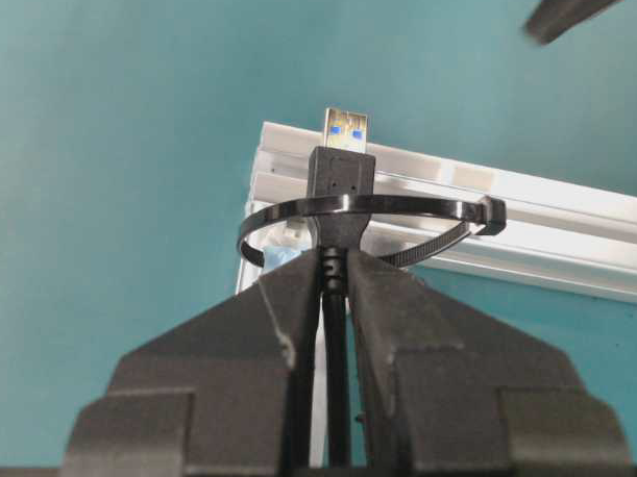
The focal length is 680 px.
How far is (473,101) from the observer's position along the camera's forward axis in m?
0.261

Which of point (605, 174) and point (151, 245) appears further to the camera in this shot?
point (605, 174)

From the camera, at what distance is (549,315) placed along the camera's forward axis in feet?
0.777

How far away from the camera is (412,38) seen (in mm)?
265

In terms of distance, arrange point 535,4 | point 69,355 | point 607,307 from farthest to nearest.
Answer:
1. point 535,4
2. point 607,307
3. point 69,355

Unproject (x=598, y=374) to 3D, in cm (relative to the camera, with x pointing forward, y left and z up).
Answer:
(23.4, -9.7, -4.7)

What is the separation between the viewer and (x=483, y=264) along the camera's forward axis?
0.721 feet

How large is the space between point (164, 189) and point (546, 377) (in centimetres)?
16.8

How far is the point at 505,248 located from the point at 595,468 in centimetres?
14.9

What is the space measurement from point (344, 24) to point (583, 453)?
0.722ft

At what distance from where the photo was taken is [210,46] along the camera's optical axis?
0.244 m

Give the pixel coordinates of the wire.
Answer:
[336,346]

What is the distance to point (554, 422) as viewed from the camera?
0.230ft

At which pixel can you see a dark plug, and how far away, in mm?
[343, 171], 168 mm

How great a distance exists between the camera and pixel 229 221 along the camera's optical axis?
0.733 feet

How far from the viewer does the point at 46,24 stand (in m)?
0.234

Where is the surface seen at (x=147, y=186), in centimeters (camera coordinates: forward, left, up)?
(22.1, 5.6, 1.7)

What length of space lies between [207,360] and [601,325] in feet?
0.651

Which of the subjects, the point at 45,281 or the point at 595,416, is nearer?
the point at 595,416
